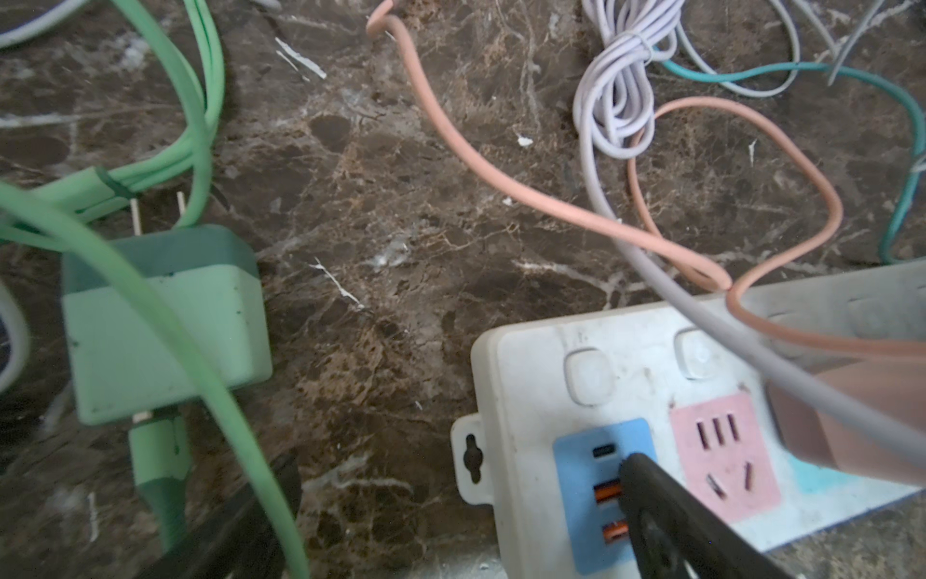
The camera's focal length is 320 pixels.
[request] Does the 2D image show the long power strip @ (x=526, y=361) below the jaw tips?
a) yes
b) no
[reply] b)
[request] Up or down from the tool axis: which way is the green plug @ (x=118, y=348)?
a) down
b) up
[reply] b)
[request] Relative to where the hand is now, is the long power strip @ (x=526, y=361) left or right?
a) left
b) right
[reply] b)
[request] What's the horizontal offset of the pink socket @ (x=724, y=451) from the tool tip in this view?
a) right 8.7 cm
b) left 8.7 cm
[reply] a)
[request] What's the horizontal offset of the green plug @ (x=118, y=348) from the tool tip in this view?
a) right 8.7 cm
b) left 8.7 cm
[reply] b)
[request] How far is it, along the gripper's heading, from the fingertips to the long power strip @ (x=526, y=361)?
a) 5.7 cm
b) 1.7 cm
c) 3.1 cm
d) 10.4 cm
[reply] b)
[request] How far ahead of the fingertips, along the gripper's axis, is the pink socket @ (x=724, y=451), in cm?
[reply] 0.9 cm.
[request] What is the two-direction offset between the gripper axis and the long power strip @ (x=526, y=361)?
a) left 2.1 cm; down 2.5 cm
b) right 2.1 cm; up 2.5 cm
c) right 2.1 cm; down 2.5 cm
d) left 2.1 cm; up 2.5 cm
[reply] b)
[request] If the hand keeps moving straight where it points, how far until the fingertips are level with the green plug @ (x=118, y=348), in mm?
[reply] 8 mm.
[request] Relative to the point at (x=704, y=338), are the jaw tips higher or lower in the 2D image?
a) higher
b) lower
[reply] b)
